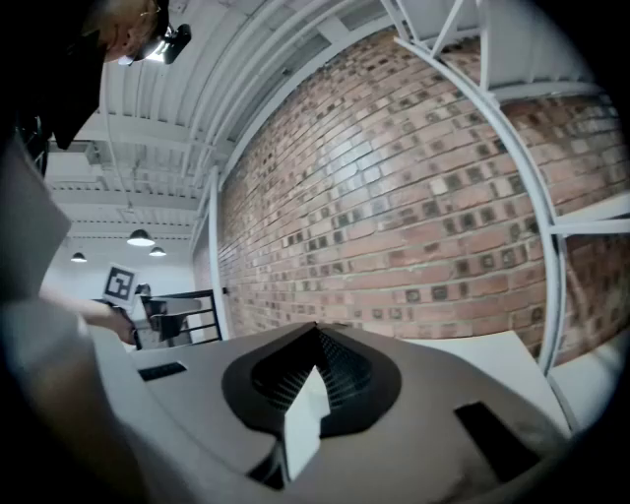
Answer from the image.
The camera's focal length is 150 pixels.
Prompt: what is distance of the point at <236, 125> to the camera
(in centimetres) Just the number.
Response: 147

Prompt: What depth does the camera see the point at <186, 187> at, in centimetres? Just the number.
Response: 210

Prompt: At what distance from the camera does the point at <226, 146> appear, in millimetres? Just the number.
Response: 1644

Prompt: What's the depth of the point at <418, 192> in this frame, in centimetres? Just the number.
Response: 39

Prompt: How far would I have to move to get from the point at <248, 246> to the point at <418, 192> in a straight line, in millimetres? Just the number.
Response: 1161

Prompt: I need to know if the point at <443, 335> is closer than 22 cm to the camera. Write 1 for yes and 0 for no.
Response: 0

